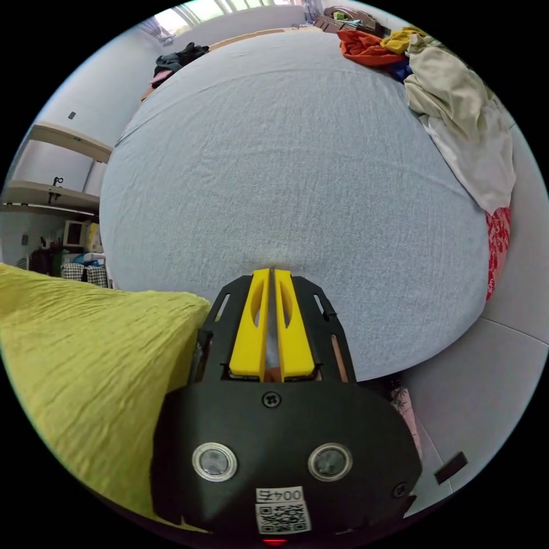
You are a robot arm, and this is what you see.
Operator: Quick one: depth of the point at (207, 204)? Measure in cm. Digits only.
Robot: 19.9
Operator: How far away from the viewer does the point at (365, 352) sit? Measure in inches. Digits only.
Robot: 6.7
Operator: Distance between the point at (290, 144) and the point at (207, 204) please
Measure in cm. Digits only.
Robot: 14.3
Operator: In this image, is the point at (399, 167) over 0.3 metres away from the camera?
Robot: No.
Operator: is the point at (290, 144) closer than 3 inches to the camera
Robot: No.
